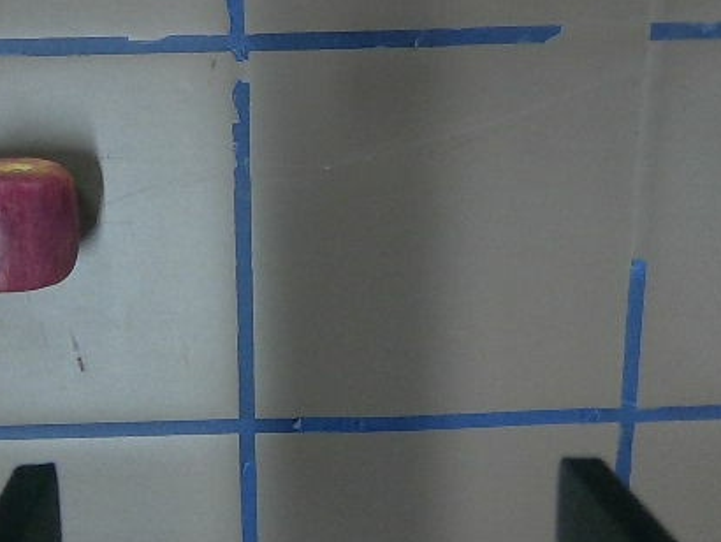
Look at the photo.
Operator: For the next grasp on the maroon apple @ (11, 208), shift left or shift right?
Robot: Left, no doubt.
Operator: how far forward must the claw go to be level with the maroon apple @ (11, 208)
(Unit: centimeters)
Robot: 26.7 cm from the fingertips.
